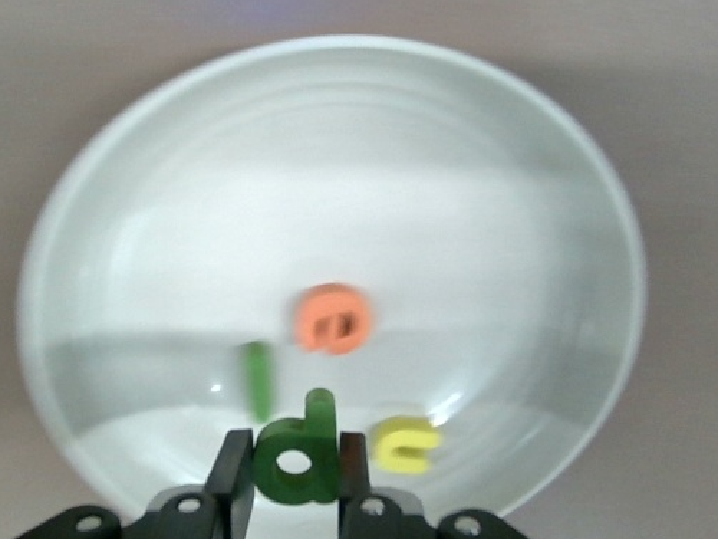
Q1. depth of pixel (247, 107)
In cm, please. Digits only.
A1. 15.8

Q2. Where along the depth axis is pixel (150, 158), counting from the camera? In cm, please. Digits only.
A2. 15.8

Q3. What distance separates pixel (160, 345) from pixel (247, 107)? In cm, please. Digits only.
A3. 9.0

Q4. Which has the larger distance to the camera, pixel (160, 345) or pixel (102, 45)?
A4. pixel (160, 345)

